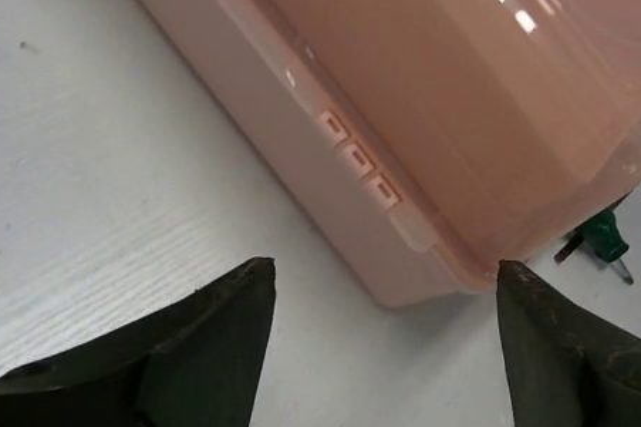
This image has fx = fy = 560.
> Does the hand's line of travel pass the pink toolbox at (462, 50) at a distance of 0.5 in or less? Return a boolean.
false
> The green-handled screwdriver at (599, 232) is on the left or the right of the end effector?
right
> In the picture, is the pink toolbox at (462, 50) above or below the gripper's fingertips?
above
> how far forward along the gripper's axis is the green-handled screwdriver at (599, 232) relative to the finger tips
roughly 20.1 cm
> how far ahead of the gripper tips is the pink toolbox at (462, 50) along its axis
roughly 10.4 cm
